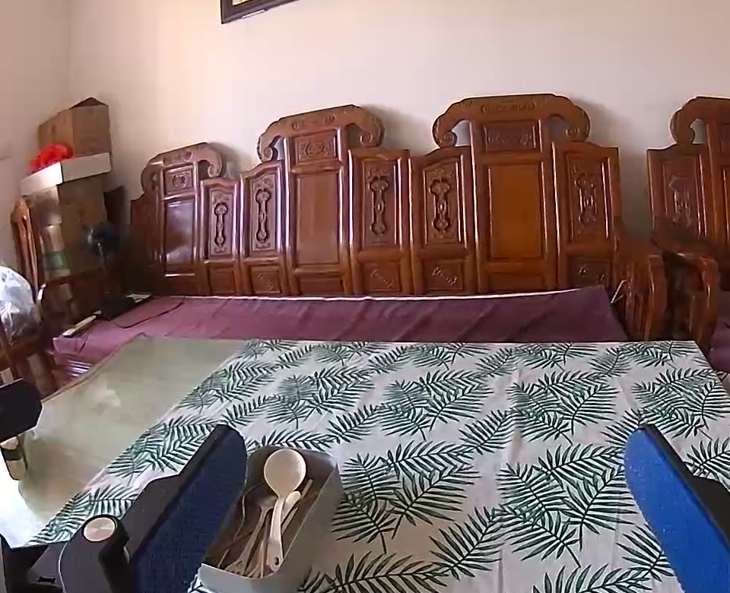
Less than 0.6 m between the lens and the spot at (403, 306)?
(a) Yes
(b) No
(b) No
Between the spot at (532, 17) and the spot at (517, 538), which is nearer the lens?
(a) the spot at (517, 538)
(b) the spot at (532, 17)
(a) the spot at (517, 538)
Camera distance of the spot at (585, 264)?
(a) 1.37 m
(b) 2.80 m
(a) 1.37 m
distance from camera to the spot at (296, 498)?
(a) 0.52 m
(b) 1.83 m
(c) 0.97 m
(a) 0.52 m
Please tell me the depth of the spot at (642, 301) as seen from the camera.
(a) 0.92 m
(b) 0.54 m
(a) 0.92 m
